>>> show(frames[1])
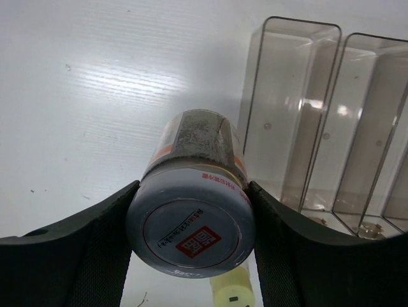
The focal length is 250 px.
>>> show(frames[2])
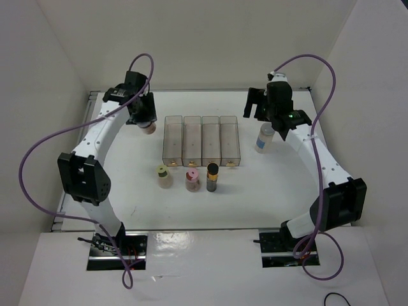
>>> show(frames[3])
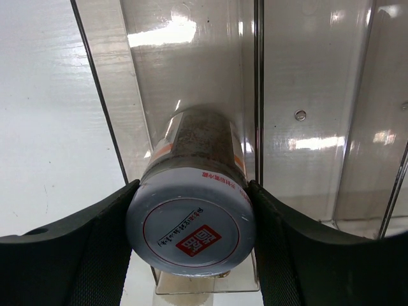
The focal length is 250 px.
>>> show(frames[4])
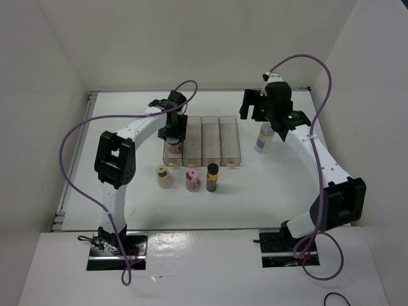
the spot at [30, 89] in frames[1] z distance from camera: 0.304 m
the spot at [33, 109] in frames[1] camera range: 0.310 m
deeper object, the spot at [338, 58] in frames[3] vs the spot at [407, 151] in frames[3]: the spot at [407, 151] in frames[3]
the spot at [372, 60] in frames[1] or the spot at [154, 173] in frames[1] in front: the spot at [154, 173] in frames[1]
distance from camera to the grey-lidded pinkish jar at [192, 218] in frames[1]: 0.107 m
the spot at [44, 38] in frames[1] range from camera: 0.289 m
